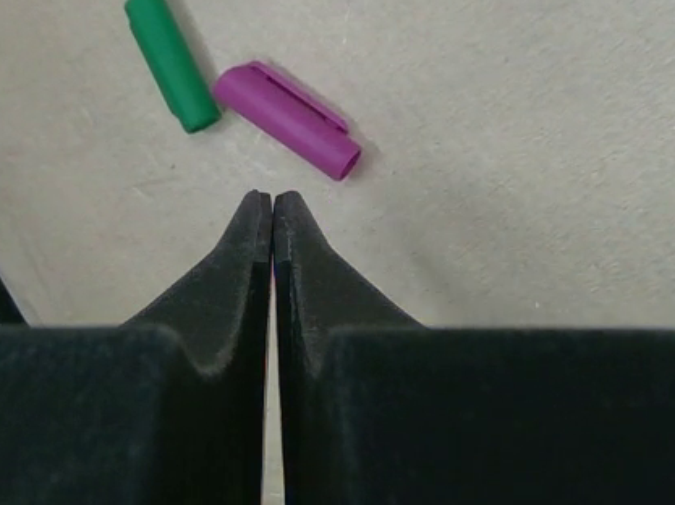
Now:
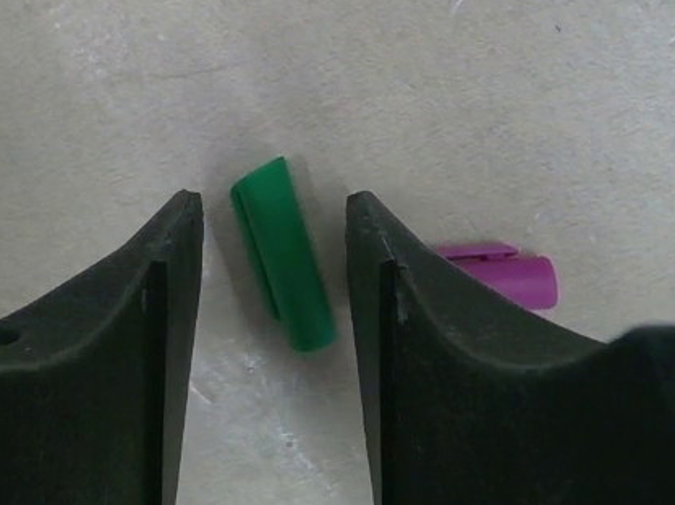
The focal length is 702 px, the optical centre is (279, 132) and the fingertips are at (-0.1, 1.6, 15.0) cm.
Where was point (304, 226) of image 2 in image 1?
[182, 38]
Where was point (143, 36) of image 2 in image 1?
out of view
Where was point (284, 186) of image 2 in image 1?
[156, 7]
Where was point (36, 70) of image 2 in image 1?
out of view
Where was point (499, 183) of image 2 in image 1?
out of view
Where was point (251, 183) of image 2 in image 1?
[134, 12]
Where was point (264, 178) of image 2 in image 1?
[142, 6]
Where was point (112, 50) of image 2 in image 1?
out of view
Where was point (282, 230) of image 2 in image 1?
[165, 46]
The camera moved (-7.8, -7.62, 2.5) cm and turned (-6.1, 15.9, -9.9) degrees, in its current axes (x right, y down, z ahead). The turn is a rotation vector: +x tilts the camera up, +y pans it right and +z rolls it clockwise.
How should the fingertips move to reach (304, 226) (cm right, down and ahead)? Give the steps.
Same point in image 1: (182, 38)
Lens distortion: small
Without the rotation = (182, 38) rotated by (6.1, -15.9, 9.9) degrees = (-7, -85)
Shift in x = -7 - 304 = -311 px
Pixels from centre = -7 - 279 = -286 px
Depth = (focal length * move right - pixels from centre * move ahead) / shift = (702 * (-7.8) - (-286) * 2.5) / (-311) = (-5475.6 - (-715)) / (-311) = -4760.6 / (-311) = 15.3 cm
Right of the camera = (x - centre x) * depth / focal length = (304 - 279) * 15.3 / 702 = 0.5 cm
Down from the camera = (y - centre y) * depth / focal length = (226 - 132) * 15.3 / 702 = 2.0 cm
From the fingertips = (right, down, depth) - fingertips = (0.5, 2.0, 15.3) - (-0.1, 1.6, 15.0) = (0.6, 0.4, 0.3) cm
Between the fingers? yes
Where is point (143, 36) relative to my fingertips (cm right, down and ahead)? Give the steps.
Same point in image 1: out of view, so can't triangulate
Depth ≈ 15.9 cm
Right of the camera = (x - centre x) * depth / focal length = (143 - 279) * 15.9 / 702 = -3.1 cm
Down from the camera = (y - centre y) * depth / focal length = (36 - 132) * 15.9 / 702 = -2.2 cm
From the fingertips = (right, down, depth) - fingertips = (-3.1, -2.2, 15.9) - (-0.1, 1.6, 15.0) = (-3.0, -3.8, 0.9) cm
Between the fingers? no
